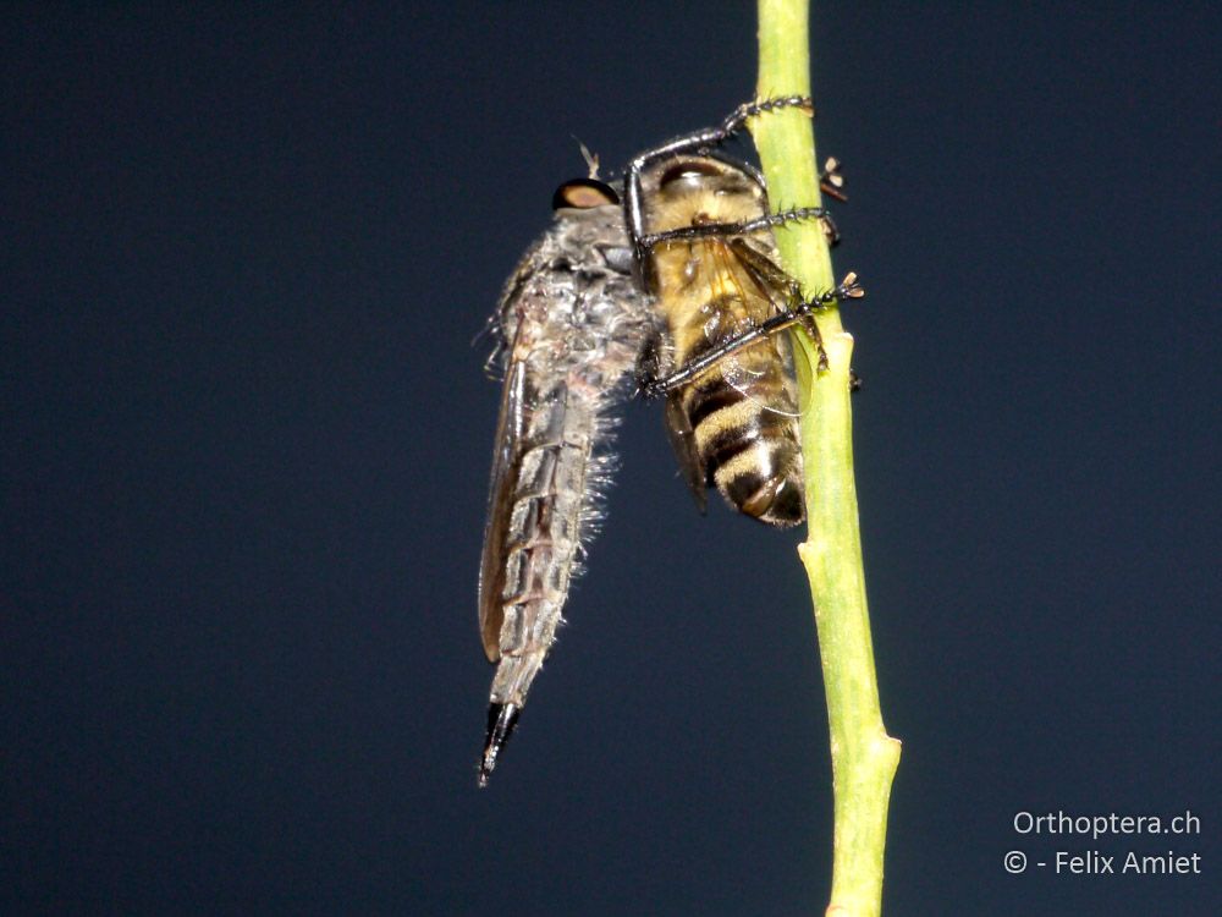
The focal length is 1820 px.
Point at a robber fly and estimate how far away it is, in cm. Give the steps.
Pixel: (655, 333)
Edges: (479, 778), (763, 103)
Apparent span = sqrt((763 - 479)^2 + (778 - 103)^2) = 732 px
True span: about 2.5 cm
Depth = focal length * true span / apparent span = 1820 * 2.5 / 732 = 6.2 cm
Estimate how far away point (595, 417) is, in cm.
6.5
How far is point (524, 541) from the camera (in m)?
0.06
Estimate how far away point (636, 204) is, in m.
0.06
